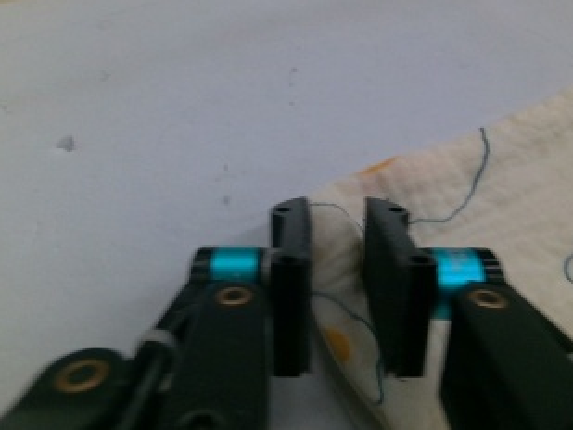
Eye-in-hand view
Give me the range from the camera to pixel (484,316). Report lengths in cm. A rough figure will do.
Looks like 6 cm.

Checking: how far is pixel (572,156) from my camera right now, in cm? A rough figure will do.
Estimated at 13 cm.

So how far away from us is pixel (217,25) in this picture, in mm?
Approximately 171 mm.

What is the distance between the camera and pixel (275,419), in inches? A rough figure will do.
4 in.

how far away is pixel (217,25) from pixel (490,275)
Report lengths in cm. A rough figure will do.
My estimate is 15 cm.

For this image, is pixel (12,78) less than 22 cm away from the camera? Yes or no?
yes

